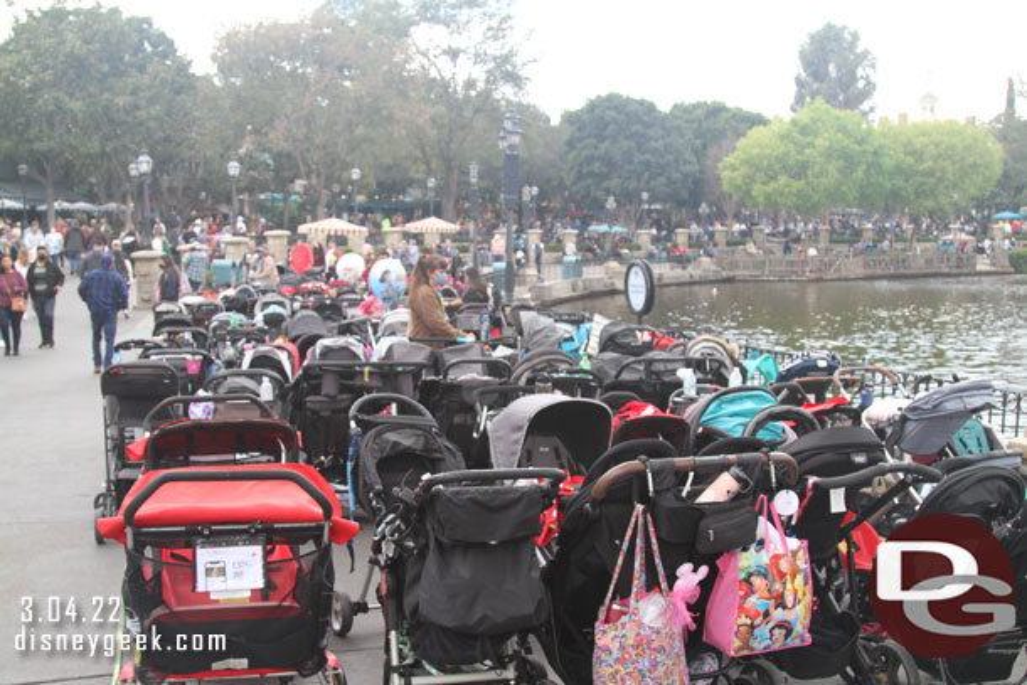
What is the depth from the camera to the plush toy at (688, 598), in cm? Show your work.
Edge pixels: (699, 566), (684, 630)
Real size across the view ≈ 26.0 cm
Apparent size = sqrt((699 - 684)^2 + (630 - 566)^2) = 66 px
Focal length ≈ 1000 px
Distance from the camera = focal length * real size / apparent size = 1000 * 26.0 / 66 = 393.9 cm
